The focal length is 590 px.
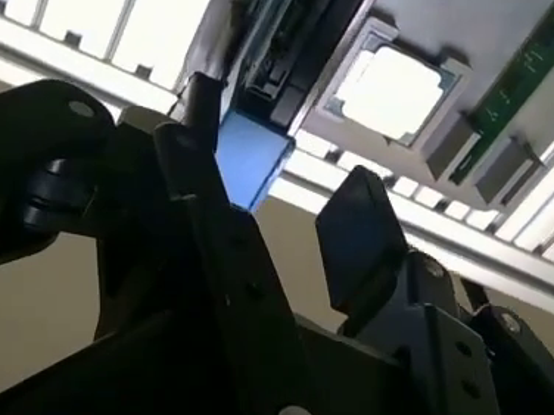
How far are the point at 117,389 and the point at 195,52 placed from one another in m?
0.252

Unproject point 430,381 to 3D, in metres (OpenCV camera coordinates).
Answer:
(0.022, 0.025, 0.086)

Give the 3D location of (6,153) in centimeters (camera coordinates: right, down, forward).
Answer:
(-4.1, -0.8, 8.6)

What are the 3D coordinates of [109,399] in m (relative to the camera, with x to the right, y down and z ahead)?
(-0.019, 0.022, 0.068)

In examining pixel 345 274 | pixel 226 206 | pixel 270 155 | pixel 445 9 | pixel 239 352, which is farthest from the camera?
pixel 445 9

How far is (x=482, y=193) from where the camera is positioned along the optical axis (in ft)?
1.100

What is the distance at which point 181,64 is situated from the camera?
30.8 cm

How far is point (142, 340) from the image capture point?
0.078m

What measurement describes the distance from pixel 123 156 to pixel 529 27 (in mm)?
255

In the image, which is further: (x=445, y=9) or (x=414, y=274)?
(x=445, y=9)

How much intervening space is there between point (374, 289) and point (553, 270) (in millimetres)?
319

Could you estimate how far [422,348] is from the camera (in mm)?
94

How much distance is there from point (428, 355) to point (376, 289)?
1.26 inches

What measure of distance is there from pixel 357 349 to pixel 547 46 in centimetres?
24.8

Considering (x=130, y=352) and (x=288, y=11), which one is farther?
(x=288, y=11)

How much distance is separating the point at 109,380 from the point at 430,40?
26.8 cm

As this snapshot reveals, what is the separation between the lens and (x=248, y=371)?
0.070 metres

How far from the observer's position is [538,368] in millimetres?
105

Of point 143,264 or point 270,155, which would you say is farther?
point 270,155

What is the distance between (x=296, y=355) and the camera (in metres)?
0.077

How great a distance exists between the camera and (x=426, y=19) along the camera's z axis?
0.290 m

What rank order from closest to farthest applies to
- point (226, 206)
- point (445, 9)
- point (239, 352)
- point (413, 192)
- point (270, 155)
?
point (239, 352), point (226, 206), point (270, 155), point (445, 9), point (413, 192)

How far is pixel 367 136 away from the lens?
1.082ft
